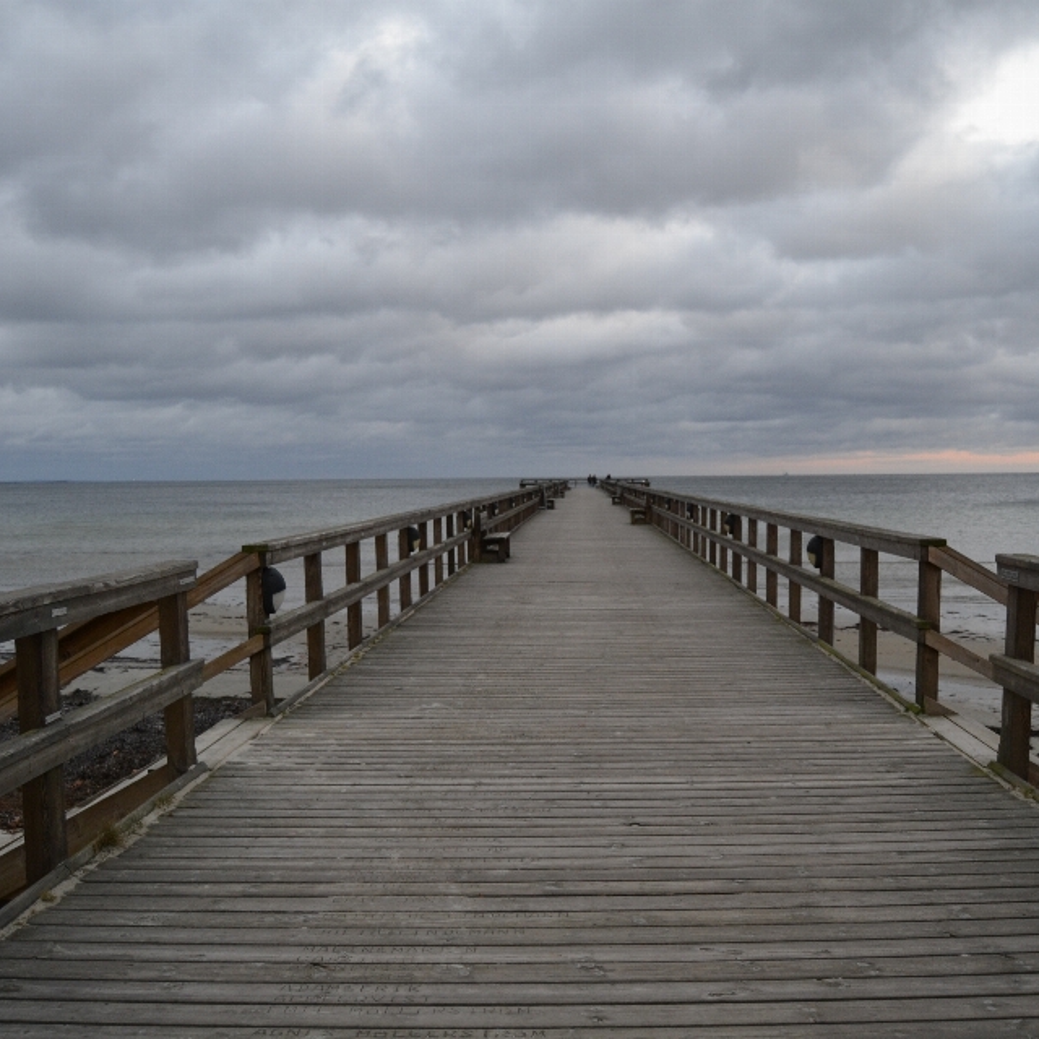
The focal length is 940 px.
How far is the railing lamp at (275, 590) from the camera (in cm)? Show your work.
Endpoints: (273, 565), (273, 614)
True size ≈ 29.0 cm
Apparent size = 614 - 565 = 49 px
Distance = focal length * true size / apparent size = 940 * 29.0 / 49 = 556.3 cm
